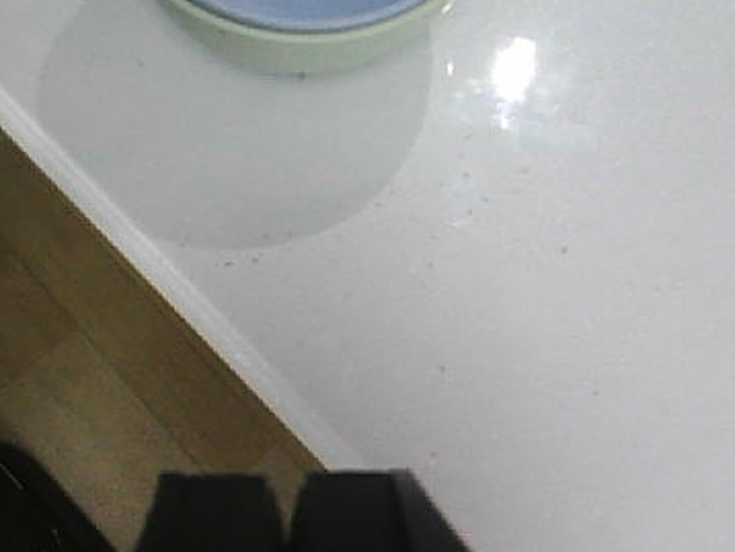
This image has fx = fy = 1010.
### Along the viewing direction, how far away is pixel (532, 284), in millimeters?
roughly 354 mm

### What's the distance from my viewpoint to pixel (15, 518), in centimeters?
roughly 96.2 cm

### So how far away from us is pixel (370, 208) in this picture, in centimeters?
roughly 35.8 cm

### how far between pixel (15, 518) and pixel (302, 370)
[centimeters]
roughly 73.3 cm

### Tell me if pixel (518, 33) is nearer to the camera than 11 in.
no

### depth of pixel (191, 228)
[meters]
roughly 0.349 m

